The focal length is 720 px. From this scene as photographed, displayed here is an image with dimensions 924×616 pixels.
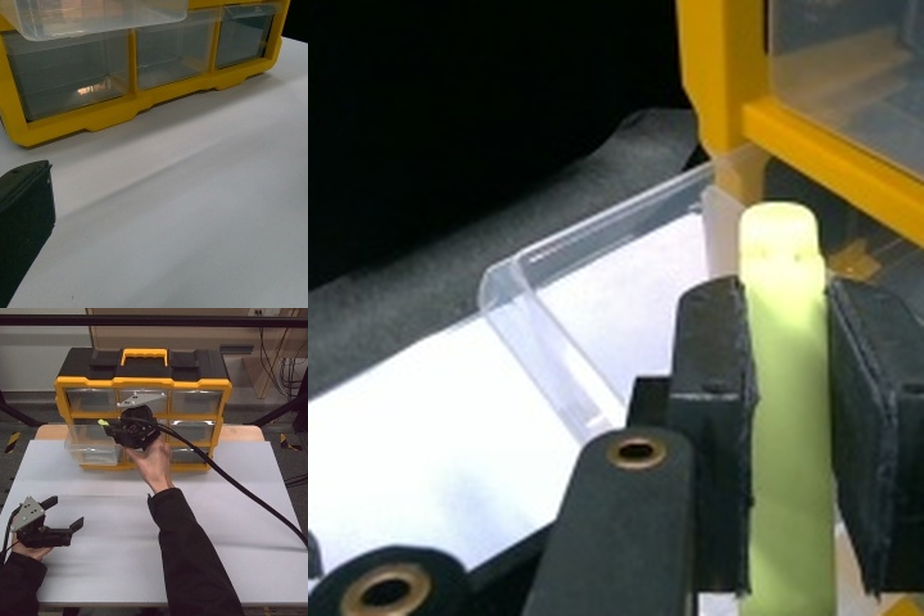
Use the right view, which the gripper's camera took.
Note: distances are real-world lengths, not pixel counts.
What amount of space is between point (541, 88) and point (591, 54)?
12.4 cm

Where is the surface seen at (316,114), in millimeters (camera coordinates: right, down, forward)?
(-482, -318, 1252)

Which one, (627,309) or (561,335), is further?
(627,309)

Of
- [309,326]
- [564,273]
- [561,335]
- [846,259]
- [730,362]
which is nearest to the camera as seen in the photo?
[730,362]

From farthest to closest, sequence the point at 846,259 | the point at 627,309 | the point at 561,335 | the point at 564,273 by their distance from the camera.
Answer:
1. the point at 846,259
2. the point at 627,309
3. the point at 564,273
4. the point at 561,335

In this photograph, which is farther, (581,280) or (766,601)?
(581,280)

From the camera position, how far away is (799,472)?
0.293ft

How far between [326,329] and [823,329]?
1.456m

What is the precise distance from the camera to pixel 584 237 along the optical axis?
0.215 metres

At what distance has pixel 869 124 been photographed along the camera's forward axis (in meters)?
0.184

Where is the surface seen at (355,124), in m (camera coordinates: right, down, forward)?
(-0.435, -0.315, 1.298)

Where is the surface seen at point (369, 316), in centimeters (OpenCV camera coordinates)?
(-46.1, 1.5, 145.5)

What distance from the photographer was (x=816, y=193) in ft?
0.845

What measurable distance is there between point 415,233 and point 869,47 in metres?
1.407

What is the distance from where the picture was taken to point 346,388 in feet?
1.504

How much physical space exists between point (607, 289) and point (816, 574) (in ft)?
0.507

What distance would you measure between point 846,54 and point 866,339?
0.124m

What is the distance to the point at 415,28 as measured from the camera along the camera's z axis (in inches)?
49.05

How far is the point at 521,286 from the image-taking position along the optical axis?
19.8 cm

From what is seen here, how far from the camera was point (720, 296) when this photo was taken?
3.98 inches

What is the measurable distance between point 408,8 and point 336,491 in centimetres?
101.8

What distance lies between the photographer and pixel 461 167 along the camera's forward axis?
1.467m

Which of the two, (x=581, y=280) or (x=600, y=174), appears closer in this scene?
(x=581, y=280)
